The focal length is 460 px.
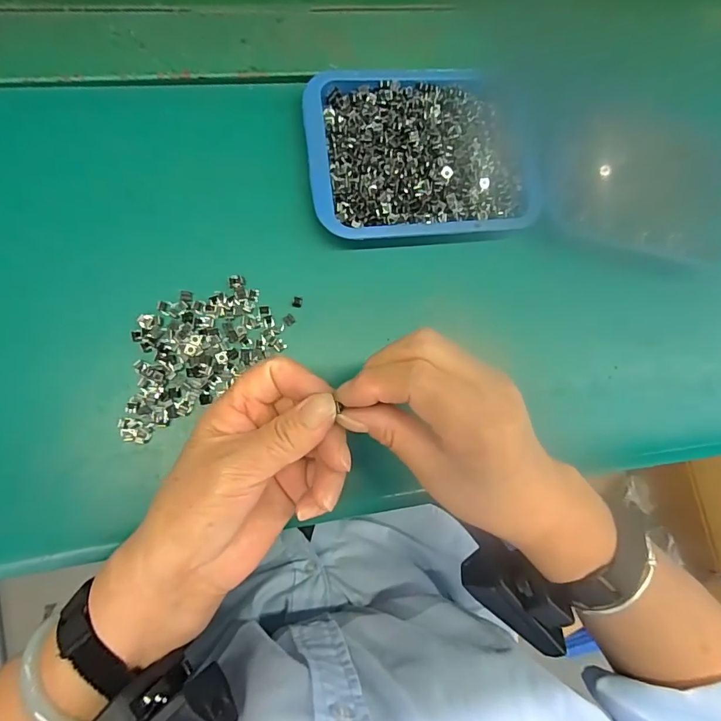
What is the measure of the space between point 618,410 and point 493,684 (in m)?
0.196

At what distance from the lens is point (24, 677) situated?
0.718 feet

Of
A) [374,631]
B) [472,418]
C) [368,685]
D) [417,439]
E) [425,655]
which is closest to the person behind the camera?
[472,418]

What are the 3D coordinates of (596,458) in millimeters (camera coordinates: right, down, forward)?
(158, 66, 311)

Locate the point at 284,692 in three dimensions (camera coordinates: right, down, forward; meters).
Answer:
(-0.036, 0.159, 0.221)

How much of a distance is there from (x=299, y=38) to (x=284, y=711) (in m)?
0.402

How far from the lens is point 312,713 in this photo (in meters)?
0.209

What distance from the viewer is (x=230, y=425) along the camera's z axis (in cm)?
22.9

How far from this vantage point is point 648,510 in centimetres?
103.1

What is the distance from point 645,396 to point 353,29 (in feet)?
1.104

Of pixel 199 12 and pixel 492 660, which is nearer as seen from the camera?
pixel 492 660

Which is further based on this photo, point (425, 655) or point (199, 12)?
point (199, 12)

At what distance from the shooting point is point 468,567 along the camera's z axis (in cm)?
27.5

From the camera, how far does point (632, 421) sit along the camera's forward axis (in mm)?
329

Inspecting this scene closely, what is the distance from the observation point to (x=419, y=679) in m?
0.248

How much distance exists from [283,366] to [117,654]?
153 millimetres

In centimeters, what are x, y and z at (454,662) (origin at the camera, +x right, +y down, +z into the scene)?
(5.3, 16.9, 25.9)

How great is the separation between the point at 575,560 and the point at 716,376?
0.698 ft

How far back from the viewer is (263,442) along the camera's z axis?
21.3cm

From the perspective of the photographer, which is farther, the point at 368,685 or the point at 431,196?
the point at 431,196

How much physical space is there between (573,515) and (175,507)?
0.194m

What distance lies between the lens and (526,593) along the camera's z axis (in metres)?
0.254

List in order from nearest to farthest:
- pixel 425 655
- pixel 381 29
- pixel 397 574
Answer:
1. pixel 425 655
2. pixel 381 29
3. pixel 397 574
